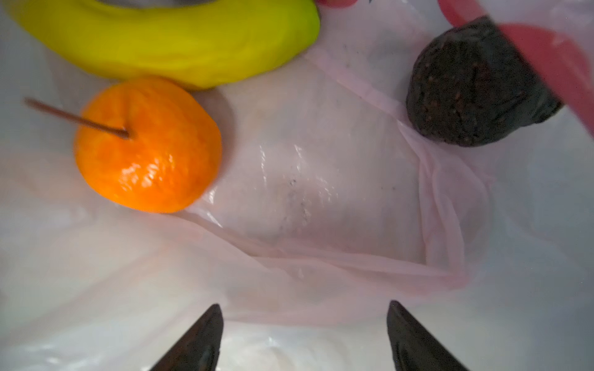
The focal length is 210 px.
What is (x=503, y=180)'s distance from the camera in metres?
0.153

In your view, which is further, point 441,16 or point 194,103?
point 441,16

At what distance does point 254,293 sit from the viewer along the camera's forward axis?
0.141 m

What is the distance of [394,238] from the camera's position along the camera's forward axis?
0.148m

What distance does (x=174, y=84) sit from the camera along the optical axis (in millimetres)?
107

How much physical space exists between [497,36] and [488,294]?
0.165m

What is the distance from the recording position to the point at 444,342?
15.9 cm

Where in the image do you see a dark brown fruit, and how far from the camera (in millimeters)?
(475, 86), 94 millimeters

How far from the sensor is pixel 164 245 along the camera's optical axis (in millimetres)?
134

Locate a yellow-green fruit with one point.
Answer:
(166, 38)

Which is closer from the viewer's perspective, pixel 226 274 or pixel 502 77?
pixel 502 77

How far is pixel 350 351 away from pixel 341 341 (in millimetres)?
11

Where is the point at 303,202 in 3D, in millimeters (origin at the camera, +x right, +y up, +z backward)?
(4, -8, -140)

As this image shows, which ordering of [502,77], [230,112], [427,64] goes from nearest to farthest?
[502,77] < [427,64] < [230,112]

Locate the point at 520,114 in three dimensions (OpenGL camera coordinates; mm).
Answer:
(101, 32, -94)

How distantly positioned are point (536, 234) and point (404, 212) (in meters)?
0.109

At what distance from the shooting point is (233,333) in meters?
0.142

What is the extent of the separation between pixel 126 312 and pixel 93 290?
24 millimetres

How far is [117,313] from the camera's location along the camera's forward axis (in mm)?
135
